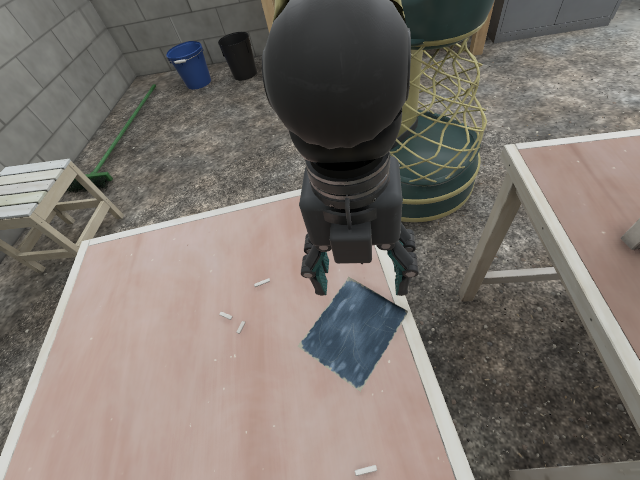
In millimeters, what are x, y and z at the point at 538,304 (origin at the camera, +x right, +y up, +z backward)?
(779, -230, -1132)

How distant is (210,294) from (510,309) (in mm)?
1050

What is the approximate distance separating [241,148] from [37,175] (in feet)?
3.286

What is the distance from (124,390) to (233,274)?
0.250 m

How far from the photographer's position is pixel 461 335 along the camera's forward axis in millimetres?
1110

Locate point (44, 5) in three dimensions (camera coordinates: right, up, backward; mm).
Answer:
(-1810, 1541, -2087)

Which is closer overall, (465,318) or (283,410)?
(283,410)

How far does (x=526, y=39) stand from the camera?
2.239m

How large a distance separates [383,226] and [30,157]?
97.98 inches

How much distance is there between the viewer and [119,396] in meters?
0.504

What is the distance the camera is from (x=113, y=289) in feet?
2.086

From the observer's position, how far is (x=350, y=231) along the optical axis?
24.5cm

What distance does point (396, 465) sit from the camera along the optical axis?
397mm

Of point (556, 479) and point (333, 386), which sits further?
point (556, 479)

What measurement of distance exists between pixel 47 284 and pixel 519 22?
3.244m

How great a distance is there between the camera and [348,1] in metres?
0.149

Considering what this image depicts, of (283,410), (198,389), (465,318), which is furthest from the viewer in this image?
(465,318)

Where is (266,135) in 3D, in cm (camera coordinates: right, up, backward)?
(-34.3, 66.9, -203.5)

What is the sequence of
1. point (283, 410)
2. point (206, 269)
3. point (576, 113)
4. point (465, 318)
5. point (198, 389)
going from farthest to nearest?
1. point (576, 113)
2. point (465, 318)
3. point (206, 269)
4. point (198, 389)
5. point (283, 410)

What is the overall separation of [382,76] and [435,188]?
1218 mm

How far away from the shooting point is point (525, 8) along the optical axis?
6.881 ft

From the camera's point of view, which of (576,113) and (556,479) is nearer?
(556,479)

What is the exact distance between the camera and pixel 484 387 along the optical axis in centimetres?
100.5
